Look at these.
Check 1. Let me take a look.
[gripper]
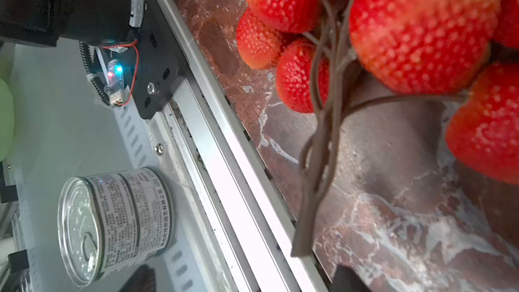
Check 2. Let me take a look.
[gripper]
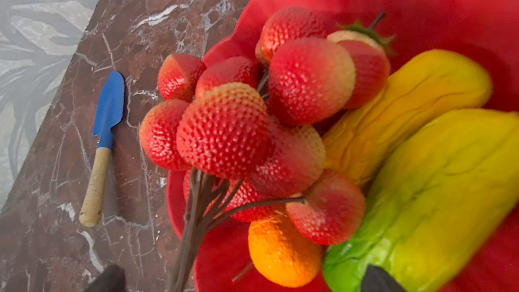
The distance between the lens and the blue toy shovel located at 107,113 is 418 mm.
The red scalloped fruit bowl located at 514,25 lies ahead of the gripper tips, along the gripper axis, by 87 mm.
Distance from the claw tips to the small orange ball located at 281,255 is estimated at 85 mm.
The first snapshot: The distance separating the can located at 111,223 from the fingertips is 150 mm.
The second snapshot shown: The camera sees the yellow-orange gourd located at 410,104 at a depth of 163 mm.
